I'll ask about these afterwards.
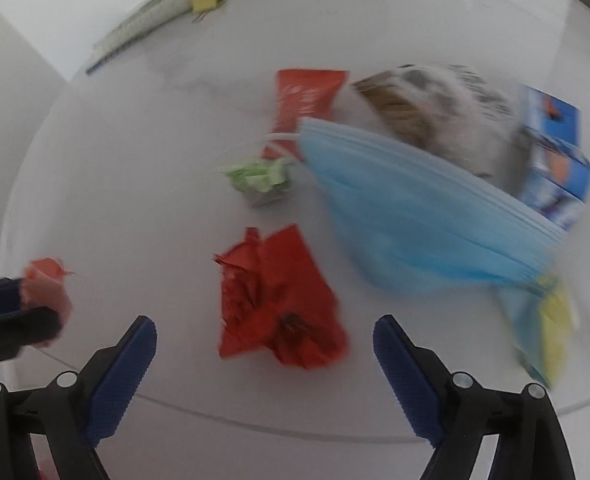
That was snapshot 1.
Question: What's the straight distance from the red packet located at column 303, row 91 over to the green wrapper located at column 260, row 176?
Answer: 76 millimeters.

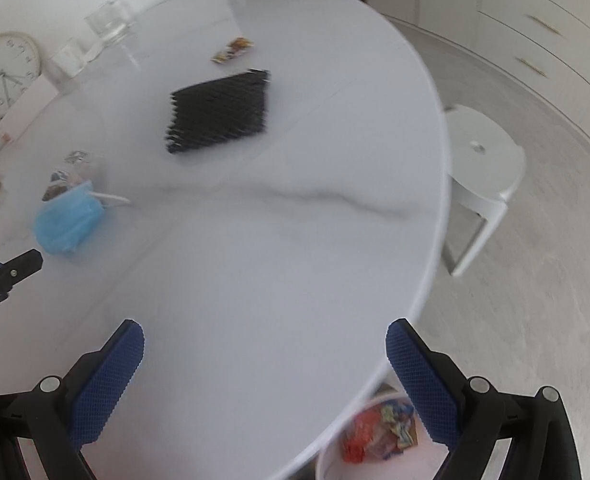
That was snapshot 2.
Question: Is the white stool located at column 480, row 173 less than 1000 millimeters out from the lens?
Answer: Yes.

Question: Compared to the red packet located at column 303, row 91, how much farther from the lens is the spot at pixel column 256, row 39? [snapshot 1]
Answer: 88 millimeters.

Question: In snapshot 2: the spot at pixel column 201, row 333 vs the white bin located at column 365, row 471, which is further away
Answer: The white bin located at column 365, row 471.

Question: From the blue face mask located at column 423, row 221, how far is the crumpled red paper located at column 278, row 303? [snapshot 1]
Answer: 73 millimeters.

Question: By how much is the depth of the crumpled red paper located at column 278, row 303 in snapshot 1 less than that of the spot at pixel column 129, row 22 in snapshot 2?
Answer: 434 millimeters.

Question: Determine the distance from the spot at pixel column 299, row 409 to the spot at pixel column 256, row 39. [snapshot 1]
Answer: 353 millimeters.

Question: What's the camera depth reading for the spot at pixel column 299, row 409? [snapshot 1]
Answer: 142 millimeters.

